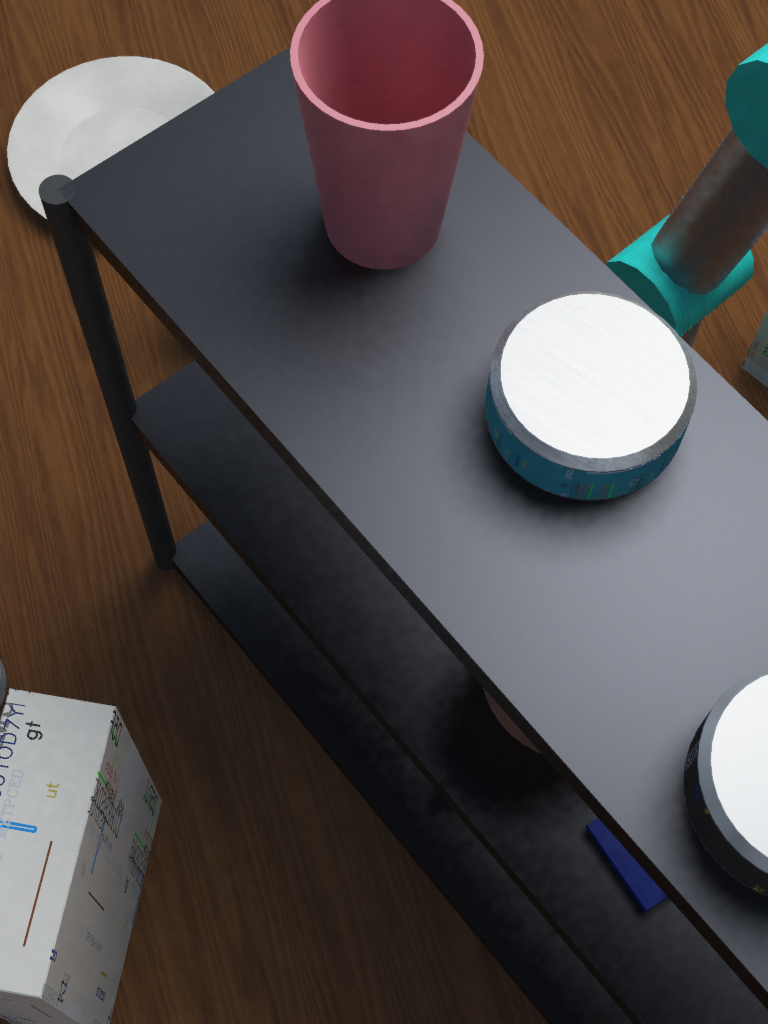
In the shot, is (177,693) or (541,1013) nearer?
(541,1013)

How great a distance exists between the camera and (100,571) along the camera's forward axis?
1.08m

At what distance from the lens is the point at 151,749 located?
3.357 ft

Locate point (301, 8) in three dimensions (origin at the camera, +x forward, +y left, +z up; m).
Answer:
(1.302, 0.072, 0.436)

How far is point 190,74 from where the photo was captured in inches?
48.96

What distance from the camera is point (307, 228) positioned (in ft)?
2.24

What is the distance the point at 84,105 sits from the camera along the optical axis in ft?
4.08

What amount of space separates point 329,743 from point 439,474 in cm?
42.0

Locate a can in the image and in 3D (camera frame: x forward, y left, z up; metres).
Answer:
(589, 395), at (0.608, -0.083, 0.047)

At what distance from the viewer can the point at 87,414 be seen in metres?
1.13

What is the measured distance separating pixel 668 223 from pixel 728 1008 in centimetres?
46.6

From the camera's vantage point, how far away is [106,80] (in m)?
1.25

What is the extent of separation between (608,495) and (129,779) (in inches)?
15.63

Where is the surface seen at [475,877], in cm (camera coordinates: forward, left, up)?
(97.4, -5.9, -23.7)

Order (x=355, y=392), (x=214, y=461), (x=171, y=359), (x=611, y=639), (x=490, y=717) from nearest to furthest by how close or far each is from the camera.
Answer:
(x=611, y=639) → (x=355, y=392) → (x=490, y=717) → (x=214, y=461) → (x=171, y=359)

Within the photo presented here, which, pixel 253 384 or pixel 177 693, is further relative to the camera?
pixel 177 693

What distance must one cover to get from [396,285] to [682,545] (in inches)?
6.77

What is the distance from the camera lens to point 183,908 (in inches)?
38.54
